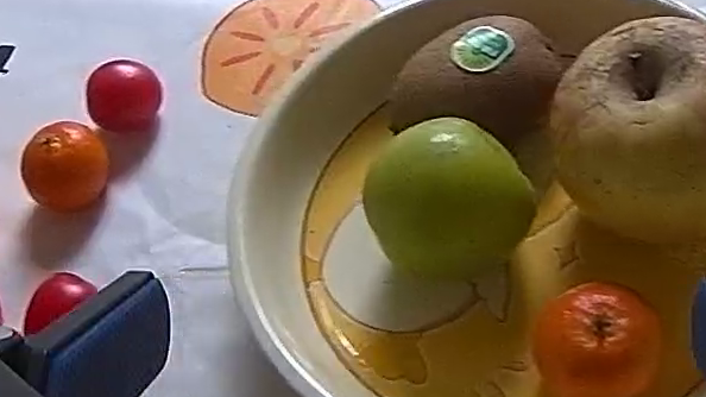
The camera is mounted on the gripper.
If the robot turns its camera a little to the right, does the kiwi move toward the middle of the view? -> yes
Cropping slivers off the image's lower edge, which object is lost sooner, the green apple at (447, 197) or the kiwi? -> the green apple
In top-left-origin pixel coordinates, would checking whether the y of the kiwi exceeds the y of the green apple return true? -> no
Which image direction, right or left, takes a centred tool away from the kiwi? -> left
